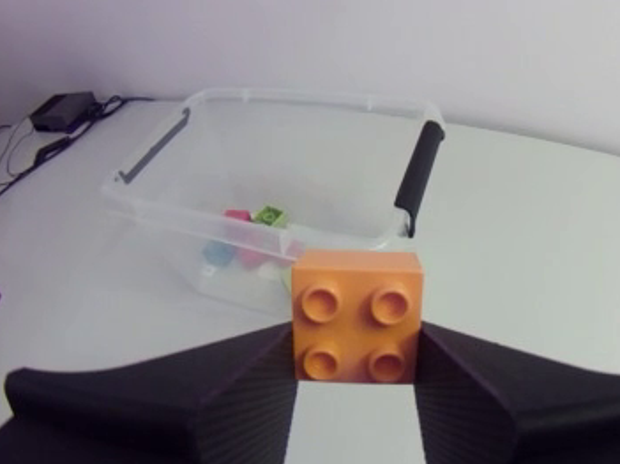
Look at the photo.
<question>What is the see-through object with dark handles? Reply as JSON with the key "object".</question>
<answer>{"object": "clear plastic storage bin"}</answer>
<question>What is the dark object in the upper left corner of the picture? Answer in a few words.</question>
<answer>A black box with cables</answer>
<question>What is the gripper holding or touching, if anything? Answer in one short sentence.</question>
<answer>The gripper is holding an orange toy brick with four studs.</answer>
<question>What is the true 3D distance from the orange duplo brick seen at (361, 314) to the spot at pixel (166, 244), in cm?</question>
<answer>34.2</answer>
